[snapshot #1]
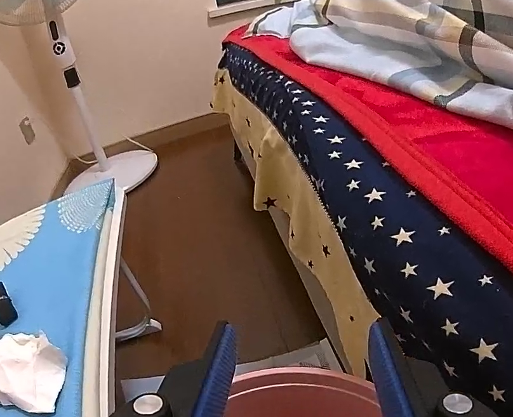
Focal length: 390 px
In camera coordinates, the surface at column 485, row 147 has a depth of 8.5 in.
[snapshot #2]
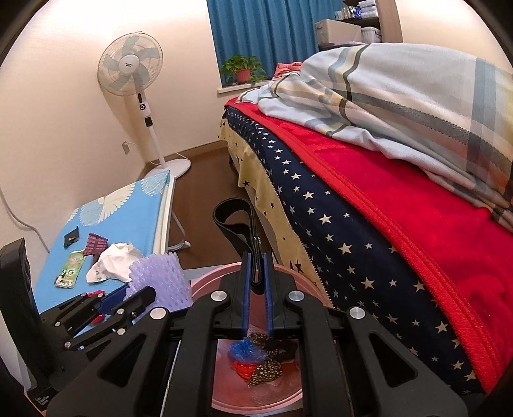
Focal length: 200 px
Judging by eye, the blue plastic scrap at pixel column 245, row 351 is 14.4 in from the camera.
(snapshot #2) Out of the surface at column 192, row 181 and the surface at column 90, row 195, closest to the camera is the surface at column 90, row 195.
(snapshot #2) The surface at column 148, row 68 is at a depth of 33.0 in.
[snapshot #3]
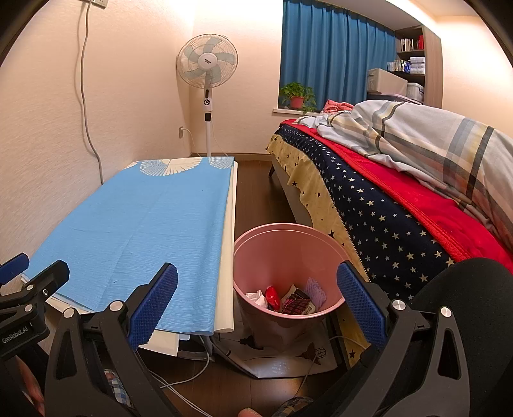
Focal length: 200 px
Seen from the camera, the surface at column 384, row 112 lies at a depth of 17.2 in.
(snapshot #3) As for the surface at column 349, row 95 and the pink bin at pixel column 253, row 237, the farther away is the surface at column 349, row 95.
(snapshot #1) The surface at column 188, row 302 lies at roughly 33.5 in from the camera.
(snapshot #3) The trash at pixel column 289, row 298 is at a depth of 18.4 in.
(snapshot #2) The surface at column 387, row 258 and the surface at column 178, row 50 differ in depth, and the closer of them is the surface at column 387, row 258.
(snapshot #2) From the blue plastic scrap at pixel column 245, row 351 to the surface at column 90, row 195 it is 34.7 in.
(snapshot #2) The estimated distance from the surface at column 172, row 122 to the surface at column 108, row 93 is 23.5 in.
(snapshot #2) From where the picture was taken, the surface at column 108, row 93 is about 33.3 in away.
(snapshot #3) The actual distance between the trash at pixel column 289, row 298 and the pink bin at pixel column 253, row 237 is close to 7.6 in.
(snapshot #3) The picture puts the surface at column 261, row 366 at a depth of 14.8 in.
